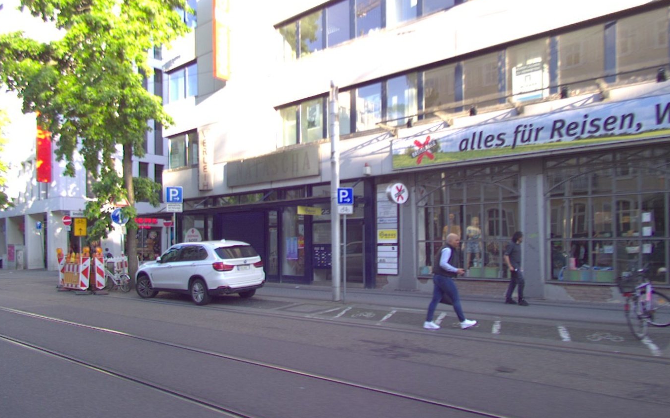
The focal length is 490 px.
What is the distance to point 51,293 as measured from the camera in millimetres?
17538

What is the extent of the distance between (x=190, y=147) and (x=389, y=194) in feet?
38.5

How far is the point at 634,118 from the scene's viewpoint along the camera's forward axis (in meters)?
11.5

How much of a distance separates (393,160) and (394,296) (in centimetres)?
406

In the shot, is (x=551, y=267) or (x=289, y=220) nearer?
(x=551, y=267)

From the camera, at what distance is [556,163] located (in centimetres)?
1463

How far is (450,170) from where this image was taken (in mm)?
15254

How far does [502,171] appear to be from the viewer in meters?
15.7

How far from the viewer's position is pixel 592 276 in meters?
12.4

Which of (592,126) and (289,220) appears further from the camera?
(289,220)

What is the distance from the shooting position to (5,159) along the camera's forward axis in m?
36.6

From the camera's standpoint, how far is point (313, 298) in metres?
14.1

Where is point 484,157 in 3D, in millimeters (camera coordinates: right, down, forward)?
(4033, -1324, 13635)

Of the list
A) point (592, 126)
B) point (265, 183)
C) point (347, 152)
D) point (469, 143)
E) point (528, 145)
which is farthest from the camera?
point (265, 183)

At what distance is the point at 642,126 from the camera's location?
1136cm

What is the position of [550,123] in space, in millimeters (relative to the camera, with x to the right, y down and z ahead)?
(5314, -2039, 12662)

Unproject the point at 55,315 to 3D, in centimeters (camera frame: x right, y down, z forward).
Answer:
(-639, 236, 1081)

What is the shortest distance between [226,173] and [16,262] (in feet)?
73.0

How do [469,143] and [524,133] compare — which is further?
[469,143]

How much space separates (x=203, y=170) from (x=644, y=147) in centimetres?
1574

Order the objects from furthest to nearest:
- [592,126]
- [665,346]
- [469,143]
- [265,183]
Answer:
[265,183] > [469,143] > [592,126] > [665,346]

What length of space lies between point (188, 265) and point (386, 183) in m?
6.75

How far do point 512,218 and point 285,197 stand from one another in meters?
9.80
